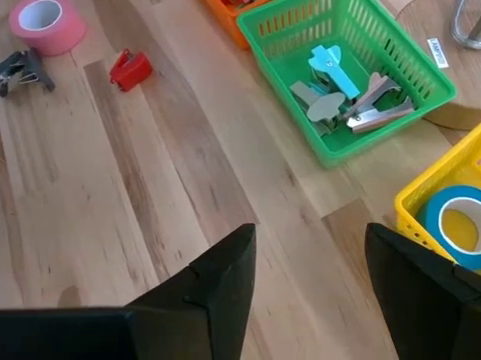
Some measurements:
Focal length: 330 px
> Measuring distance in pixels from the image's bottom edge, which of the blue tape roll at (462, 198) or the pink tape roll at (45, 20) is closer?
the blue tape roll
> Would a right-to-left scan of this photo reach the blue tape roll at (462, 198) before the pink tape roll at (45, 20)?
yes
> Would a rule saying the gripper must be to the right of the red staple remover, in the camera's view, be satisfied?
yes
> If you numbered the red staple remover and the blue tape roll at (462, 198) from right to left, which would get number 1: the blue tape roll at (462, 198) or the red staple remover?
the blue tape roll
> If a printer prints this photo starting from its bottom edge, which of the red staple remover or the blue tape roll at (462, 198) gets printed first?
the blue tape roll
